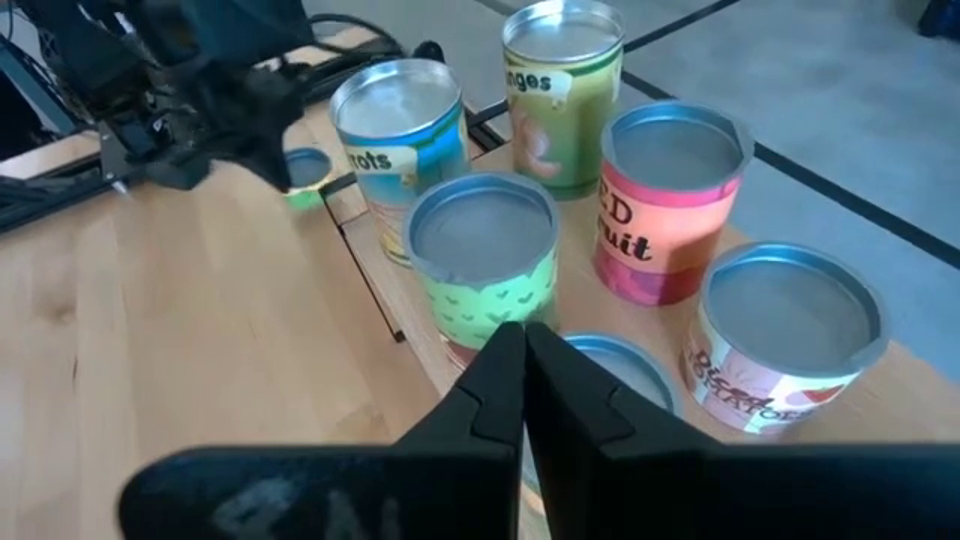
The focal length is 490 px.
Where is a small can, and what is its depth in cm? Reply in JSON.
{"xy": [788, 335], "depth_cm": 18.9}
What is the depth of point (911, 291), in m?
1.312
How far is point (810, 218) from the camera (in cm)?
151.7
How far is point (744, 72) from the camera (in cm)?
204.8
